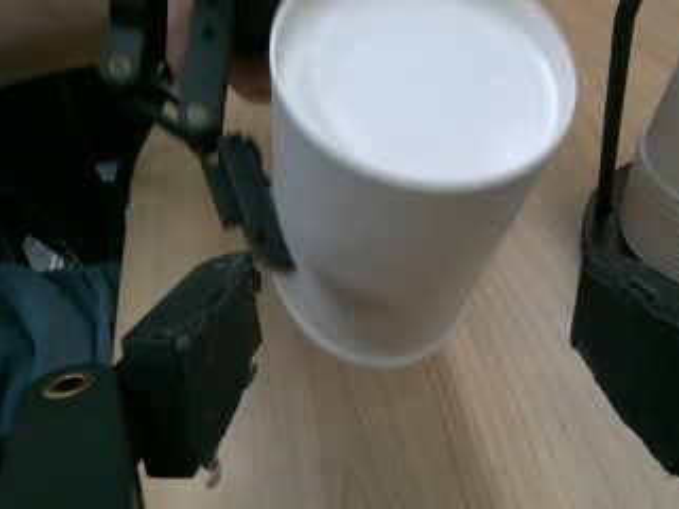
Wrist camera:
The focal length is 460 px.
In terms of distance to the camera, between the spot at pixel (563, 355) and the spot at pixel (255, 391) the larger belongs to the spot at pixel (255, 391).
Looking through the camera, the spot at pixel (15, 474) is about 5.4 centimetres away.
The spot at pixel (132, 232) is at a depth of 35.1 centimetres.
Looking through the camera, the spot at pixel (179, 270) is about 31.2 centimetres away.
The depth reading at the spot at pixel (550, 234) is 24.0 centimetres.
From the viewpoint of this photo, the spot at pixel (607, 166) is 20.0 centimetres away.
